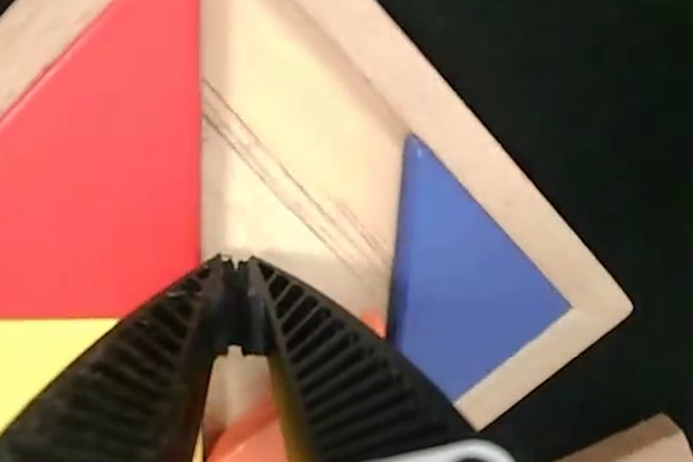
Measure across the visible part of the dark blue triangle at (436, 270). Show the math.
Actual size ≈ 2.8 cm
Edges: (391, 312), (493, 218)
Size in the image = √((493 − 391)² + (312 − 218)²) = 139 px
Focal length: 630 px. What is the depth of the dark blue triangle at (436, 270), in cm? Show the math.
Distance from the camera = focal length × actual size / size in the image = 630 × 2.8 / 139 = 12.7 cm
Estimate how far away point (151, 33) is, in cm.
11.0
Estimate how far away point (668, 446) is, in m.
0.140
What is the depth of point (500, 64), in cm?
11.9
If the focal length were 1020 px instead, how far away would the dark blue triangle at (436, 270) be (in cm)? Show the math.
Distance from the camera = focal length × actual size / size in the image = 1020 × 2.8 / 139 = 20.5 cm
